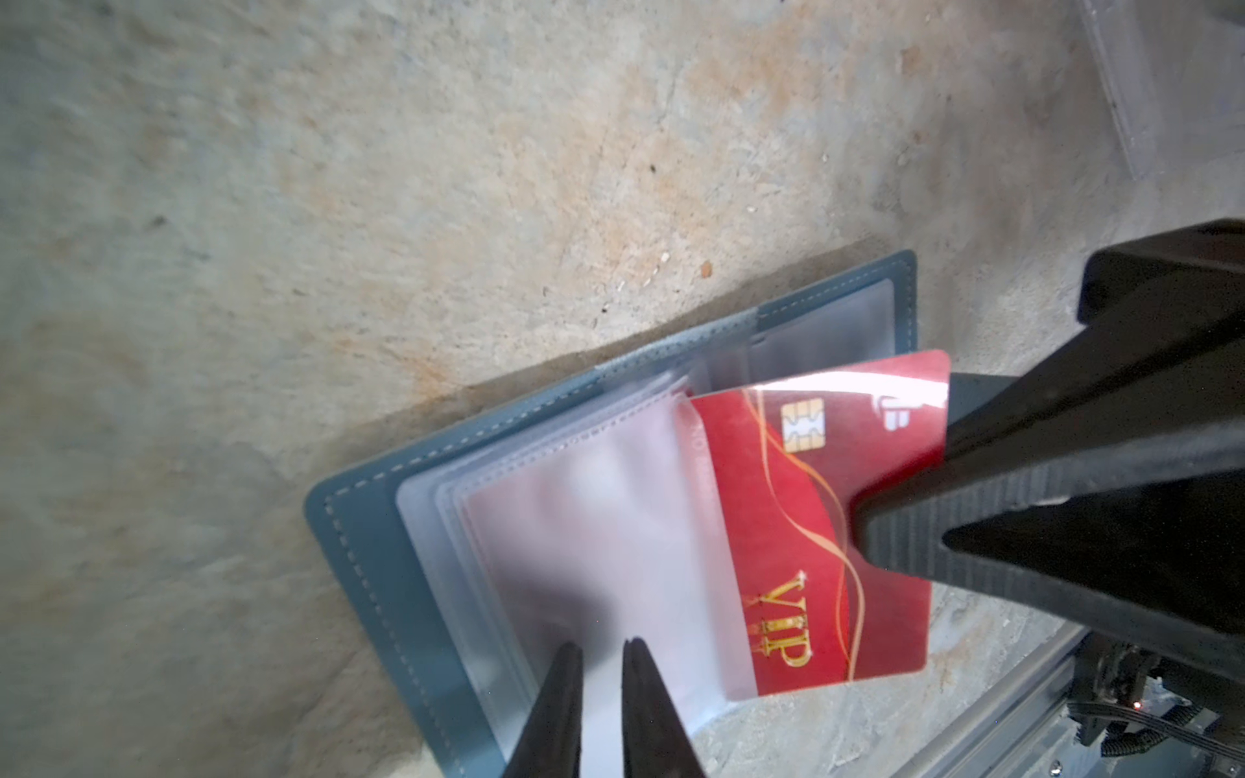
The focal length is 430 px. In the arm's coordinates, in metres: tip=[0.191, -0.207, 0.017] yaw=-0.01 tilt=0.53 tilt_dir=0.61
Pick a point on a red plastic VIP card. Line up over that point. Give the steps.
Red plastic VIP card: pixel (814, 439)
Where the gripper would land: (589, 655)
Gap right in the picture ≈ 0.047 m
Gap up in the picture ≈ 0.045 m
Picture right, in the arm's axes = (cos(yaw), sin(yaw)) = (cos(-0.01), sin(-0.01)) = (1.000, -0.010)
Picture up, in the arm's axes = (-sin(yaw), cos(yaw)) = (0.010, 1.000)
Move = gap right * picture right + gap up * picture up = 0.047 * (1.000, -0.010) + 0.045 * (0.010, 1.000) = (0.047, 0.045) m
New position = tip + move = (0.191, -0.207) + (0.047, 0.045) = (0.238, -0.162) m
Length of the move = sqrt(0.047^2 + 0.045^2) = 0.065 m
Lined up before the move (within 0.02 m)? 0.065 >= 0.02, so no
